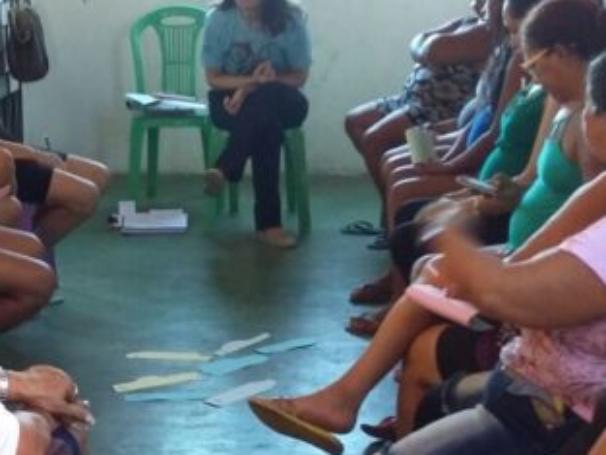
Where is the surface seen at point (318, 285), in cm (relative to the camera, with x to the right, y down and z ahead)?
(5, 21, 486)

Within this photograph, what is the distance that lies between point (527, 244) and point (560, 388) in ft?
1.43

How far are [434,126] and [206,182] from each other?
1213mm

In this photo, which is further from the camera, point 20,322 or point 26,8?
point 26,8

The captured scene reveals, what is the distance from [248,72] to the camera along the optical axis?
5616 mm

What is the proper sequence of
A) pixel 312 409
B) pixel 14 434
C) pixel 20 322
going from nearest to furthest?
pixel 14 434
pixel 312 409
pixel 20 322

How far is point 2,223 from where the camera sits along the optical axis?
13.9 ft

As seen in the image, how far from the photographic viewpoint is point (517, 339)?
2.41 metres

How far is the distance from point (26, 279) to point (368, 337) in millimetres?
1132

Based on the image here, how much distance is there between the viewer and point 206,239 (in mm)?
5505

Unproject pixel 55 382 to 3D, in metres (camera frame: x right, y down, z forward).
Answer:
(-0.40, 0.25, 2.14)

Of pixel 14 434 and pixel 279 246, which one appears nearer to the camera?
pixel 14 434

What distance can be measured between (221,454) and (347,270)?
1.74 m

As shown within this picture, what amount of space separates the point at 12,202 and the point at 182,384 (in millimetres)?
874

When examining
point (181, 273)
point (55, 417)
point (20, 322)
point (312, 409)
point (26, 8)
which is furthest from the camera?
point (26, 8)

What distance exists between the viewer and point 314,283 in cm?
489

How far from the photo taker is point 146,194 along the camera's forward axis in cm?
627

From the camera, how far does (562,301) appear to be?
210 cm

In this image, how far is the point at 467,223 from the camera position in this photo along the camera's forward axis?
362 cm

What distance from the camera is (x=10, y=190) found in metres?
4.26

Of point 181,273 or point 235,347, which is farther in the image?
point 181,273

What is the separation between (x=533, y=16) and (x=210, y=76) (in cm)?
255

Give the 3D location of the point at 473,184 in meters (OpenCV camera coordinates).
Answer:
(0.45, -0.11, 3.70)
